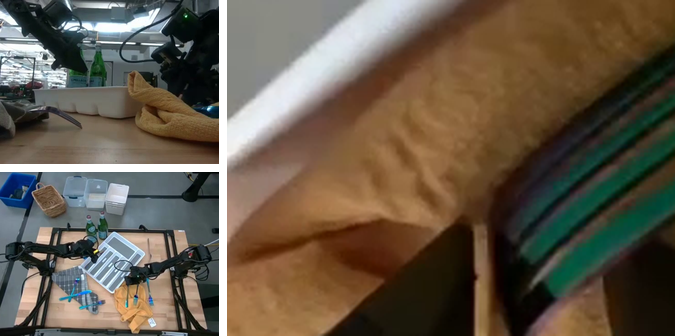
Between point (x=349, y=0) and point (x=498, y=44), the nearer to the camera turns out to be point (x=498, y=44).
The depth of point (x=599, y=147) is 9.7cm.
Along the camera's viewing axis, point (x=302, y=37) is 14.6cm out.
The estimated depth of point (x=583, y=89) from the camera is 9.8cm.
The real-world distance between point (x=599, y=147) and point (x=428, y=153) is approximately 2.8cm.
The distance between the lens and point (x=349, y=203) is 11.5cm.
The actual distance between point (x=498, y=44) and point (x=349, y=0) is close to 4.7cm.
